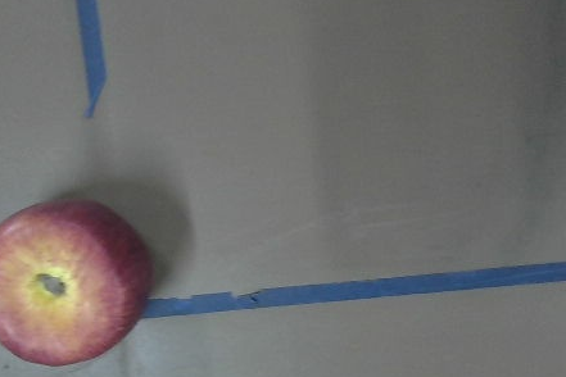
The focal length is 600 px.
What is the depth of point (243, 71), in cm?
28.8
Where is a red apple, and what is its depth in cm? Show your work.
Position in the image: (62, 276)
Edge pixels: (18, 213), (108, 348)
Size in the image = √((108 − 18)² + (348 − 213)²) = 162 px
Real size ≈ 6.9 cm
Distance = focal length × real size / size in the image = 600 × 6.9 / 162 = 25.6 cm
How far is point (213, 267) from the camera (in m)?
0.31
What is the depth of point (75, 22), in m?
0.29
